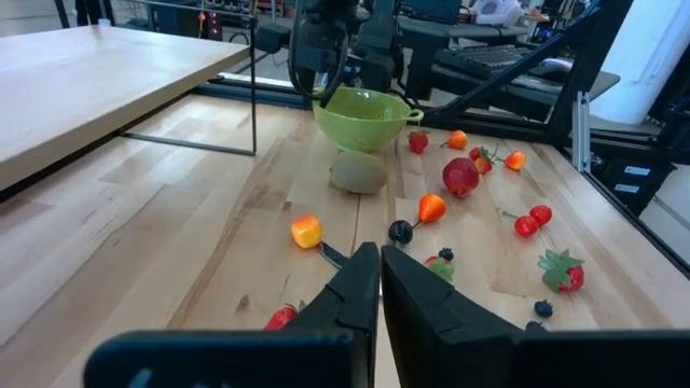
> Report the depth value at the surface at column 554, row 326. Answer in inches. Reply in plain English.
The distance between the camera and the surface at column 554, row 326 comes out to 11.7 in.
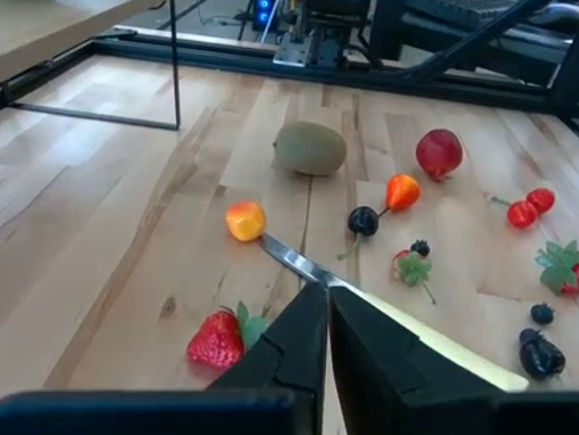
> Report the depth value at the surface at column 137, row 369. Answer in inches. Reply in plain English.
The distance between the camera and the surface at column 137, row 369 comes out to 9.4 in.
